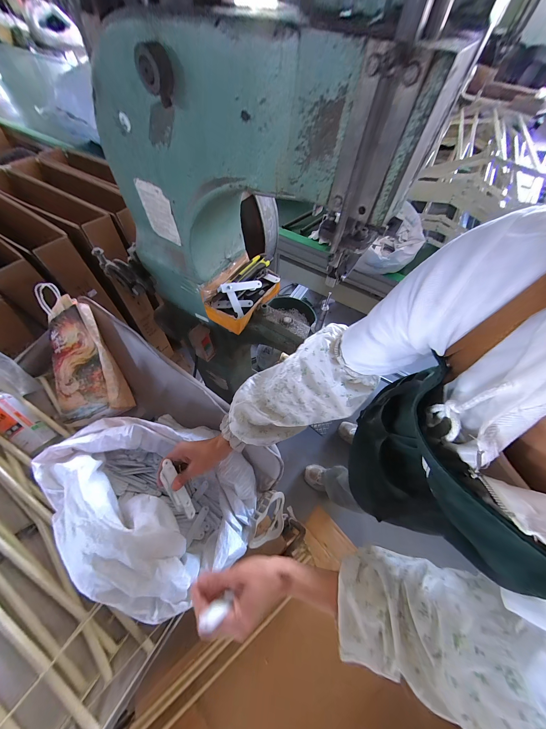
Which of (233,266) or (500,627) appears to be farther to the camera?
(233,266)

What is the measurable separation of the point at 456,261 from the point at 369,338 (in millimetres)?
114

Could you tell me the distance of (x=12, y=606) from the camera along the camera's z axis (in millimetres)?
409

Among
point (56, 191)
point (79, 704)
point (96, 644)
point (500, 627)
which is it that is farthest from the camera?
point (56, 191)

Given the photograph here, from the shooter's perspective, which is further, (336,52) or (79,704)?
(79,704)

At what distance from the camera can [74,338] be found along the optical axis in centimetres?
57.9

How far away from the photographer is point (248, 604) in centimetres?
28.4

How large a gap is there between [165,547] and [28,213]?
4.006 ft

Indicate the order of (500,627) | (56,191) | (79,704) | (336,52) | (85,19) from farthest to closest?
1. (56,191)
2. (79,704)
3. (85,19)
4. (500,627)
5. (336,52)

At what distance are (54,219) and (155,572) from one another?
3.678 ft

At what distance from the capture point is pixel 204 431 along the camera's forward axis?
20.22 inches

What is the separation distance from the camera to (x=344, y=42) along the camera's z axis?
7.20 inches

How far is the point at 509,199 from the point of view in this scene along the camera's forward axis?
85.3 centimetres

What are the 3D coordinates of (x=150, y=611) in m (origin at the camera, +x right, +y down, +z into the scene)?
(-0.188, 0.378, 0.352)

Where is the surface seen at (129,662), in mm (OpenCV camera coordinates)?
(-252, 521, 403)

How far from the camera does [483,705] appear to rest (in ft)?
0.70

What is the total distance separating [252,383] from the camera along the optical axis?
443mm

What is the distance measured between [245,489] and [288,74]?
590mm

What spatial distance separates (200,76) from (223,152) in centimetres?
6.1

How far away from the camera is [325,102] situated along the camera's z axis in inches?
8.48

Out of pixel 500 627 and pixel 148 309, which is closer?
pixel 500 627

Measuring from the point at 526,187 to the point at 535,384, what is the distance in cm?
153.5

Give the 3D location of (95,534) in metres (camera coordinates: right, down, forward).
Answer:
(-0.257, 0.245, 0.332)
